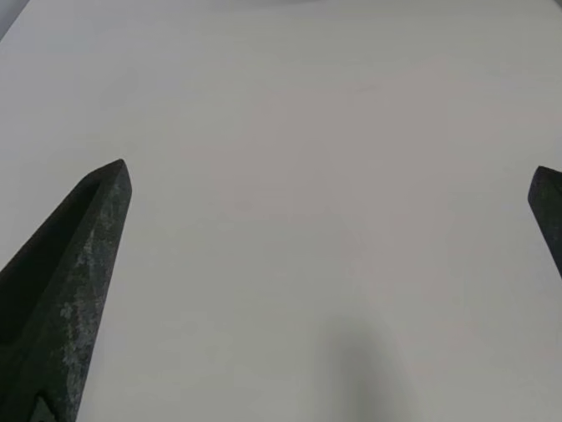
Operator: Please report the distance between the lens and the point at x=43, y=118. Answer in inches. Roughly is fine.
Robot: 13
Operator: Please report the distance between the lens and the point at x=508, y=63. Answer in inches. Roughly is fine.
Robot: 12
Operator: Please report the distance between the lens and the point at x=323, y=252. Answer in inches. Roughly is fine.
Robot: 9
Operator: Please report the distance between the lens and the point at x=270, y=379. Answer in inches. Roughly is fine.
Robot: 8
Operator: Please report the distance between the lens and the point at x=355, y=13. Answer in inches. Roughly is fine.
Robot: 15
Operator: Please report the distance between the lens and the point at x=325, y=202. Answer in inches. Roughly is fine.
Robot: 10
